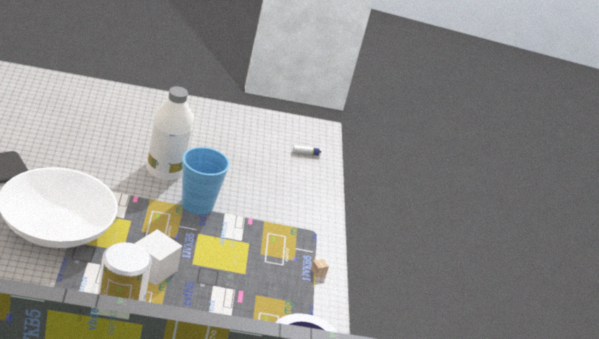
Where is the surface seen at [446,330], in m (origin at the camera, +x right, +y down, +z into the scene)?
(0.390, 0.429, 2.929)

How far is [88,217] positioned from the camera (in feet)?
5.591

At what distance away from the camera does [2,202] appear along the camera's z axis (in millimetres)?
1645

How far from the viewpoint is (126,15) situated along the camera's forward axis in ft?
12.923

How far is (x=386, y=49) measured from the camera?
4139 mm

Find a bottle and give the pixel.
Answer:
(170, 135)

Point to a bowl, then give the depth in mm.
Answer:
[57,207], 1711 mm

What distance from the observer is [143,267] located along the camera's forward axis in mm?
1465

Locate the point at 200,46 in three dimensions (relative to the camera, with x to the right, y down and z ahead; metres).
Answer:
(-0.349, -0.433, 3.871)

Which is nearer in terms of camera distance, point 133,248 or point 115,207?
point 133,248

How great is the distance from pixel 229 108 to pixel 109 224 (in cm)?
47.9

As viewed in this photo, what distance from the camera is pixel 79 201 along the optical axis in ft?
5.652

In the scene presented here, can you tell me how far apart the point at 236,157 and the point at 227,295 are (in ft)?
1.181

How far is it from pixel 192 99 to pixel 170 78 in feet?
5.357

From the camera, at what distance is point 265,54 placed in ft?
11.783

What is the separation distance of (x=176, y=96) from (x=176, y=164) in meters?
0.124

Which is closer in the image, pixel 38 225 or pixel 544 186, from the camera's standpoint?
pixel 38 225

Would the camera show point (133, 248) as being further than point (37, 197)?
No

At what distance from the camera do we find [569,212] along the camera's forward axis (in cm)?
350.8
